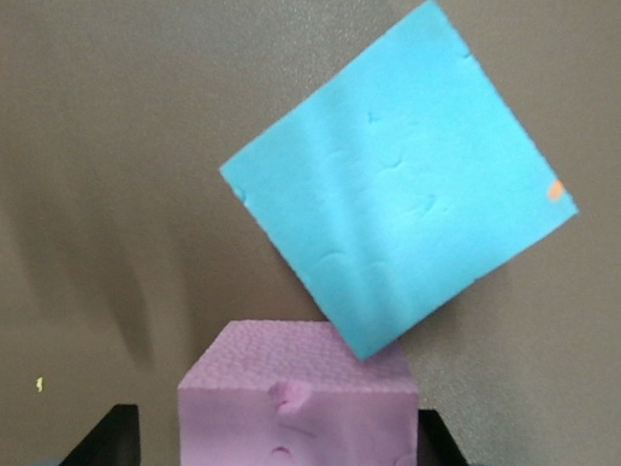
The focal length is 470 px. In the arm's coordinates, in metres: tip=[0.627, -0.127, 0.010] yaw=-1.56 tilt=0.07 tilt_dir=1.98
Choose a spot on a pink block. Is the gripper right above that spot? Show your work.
Pink block: at (296, 443)
Where the gripper would land: (276, 433)
Gap right in the picture: about 0.012 m
Gap up in the picture: about 0.024 m (measured in the arm's xy plane; from this camera angle, the point appears below the landing spot)
Picture right, in the arm's axes = (cos(yaw), sin(yaw)) = (cos(-1.56), sin(-1.56)) = (0.011, -1.000)
Picture up, in the arm's axes = (-sin(yaw), cos(yaw)) = (1.000, 0.011)
Move = gap right * picture right + gap up * picture up = 0.012 * (0.011, -1.000) + 0.024 * (1.000, 0.011) = (0.024, -0.012) m
New position = tip + move = (0.627, -0.127) + (0.024, -0.012) = (0.651, -0.139) m
Length of the move = sqrt(0.024^2 + (-0.012)^2) = 0.027 m
Lined up (within 0.02 m)? 0.027 >= 0.02, so no
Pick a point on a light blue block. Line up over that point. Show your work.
Light blue block: at (400, 222)
Where the gripper would land: (276, 433)
Gap right in the picture: about 0.036 m
Gap up in the picture: about 0.076 m
Picture right, in the arm's axes = (cos(yaw), sin(yaw)) = (cos(-1.56), sin(-1.56)) = (0.011, -1.000)
Picture up, in the arm's axes = (-sin(yaw), cos(yaw)) = (1.000, 0.011)
Move = gap right * picture right + gap up * picture up = 0.036 * (0.011, -1.000) + 0.076 * (1.000, 0.011) = (0.076, -0.035) m
New position = tip + move = (0.627, -0.127) + (0.076, -0.035) = (0.703, -0.162) m
Length of the move = sqrt(0.076^2 + (-0.035)^2) = 0.084 m
Lined up before moving (within 0.02 m)? 0.084 >= 0.02, so no
